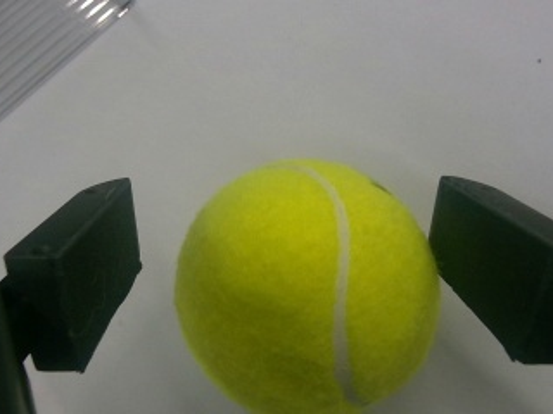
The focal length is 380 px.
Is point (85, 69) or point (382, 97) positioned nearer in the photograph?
point (382, 97)

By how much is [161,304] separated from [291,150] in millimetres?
81

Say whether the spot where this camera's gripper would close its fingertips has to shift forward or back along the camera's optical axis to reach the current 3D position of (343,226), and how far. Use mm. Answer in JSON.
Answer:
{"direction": "back", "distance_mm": 36}

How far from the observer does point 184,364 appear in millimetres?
133

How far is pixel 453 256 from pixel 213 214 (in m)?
0.058

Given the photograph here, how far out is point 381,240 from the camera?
78 mm

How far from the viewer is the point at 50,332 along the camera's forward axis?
6.7 centimetres

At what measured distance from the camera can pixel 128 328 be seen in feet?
0.463

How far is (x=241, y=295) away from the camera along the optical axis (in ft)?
0.246

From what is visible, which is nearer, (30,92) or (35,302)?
(35,302)

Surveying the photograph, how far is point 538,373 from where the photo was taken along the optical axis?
0.114 meters

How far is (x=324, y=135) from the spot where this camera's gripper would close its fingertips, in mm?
61

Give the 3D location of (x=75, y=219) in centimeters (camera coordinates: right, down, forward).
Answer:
(-4.1, 0.3, 7.5)

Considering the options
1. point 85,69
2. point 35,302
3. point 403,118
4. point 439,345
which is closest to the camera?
point 35,302

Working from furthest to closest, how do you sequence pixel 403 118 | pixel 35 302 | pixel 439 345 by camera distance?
pixel 403 118, pixel 439 345, pixel 35 302

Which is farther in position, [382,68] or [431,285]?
[382,68]

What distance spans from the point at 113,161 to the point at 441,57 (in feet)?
0.504

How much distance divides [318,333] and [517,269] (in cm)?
4.0

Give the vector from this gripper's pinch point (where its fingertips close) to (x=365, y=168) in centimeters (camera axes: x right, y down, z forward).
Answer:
(3.2, -2.2, 3.7)

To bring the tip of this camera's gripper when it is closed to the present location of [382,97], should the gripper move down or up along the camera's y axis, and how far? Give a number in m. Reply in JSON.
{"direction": "up", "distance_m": 0.053}

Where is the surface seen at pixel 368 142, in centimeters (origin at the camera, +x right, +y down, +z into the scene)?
(3.7, -2.6, 15.4)

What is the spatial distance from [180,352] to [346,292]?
0.086 meters

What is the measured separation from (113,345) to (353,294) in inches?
4.23

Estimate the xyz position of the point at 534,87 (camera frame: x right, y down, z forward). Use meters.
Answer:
(0.100, -0.046, 0.150)

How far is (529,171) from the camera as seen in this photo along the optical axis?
0.451 ft

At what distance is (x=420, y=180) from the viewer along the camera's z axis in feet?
0.472

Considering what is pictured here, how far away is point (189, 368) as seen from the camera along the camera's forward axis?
132mm
